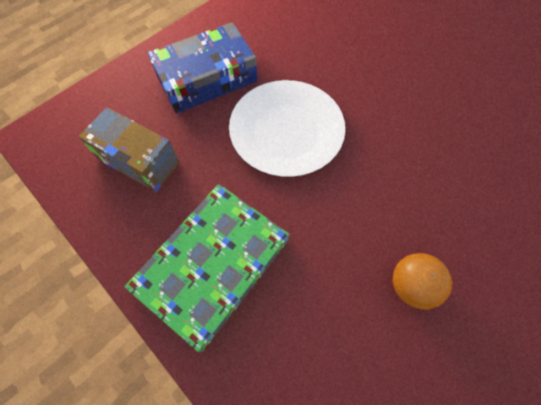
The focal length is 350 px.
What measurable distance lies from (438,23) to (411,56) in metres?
0.128

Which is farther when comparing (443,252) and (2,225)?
(2,225)

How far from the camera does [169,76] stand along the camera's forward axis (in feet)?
2.111

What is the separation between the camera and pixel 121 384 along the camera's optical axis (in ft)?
3.830

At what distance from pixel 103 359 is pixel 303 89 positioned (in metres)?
1.119

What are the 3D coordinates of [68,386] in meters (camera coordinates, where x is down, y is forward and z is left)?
(0.614, 1.166, 0.676)

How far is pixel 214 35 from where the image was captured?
0.685 meters

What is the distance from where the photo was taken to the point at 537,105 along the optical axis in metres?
0.694

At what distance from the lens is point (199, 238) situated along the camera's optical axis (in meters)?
0.551

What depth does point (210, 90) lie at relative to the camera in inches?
26.73

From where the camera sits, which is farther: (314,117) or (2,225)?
(2,225)

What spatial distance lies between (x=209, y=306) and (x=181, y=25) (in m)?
0.628

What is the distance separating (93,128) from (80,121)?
0.412ft

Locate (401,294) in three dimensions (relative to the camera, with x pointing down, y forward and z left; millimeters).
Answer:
(133, 505, -190)

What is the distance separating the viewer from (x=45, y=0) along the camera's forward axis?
6.324 ft

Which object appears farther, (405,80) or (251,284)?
(405,80)

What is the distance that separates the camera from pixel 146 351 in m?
1.208
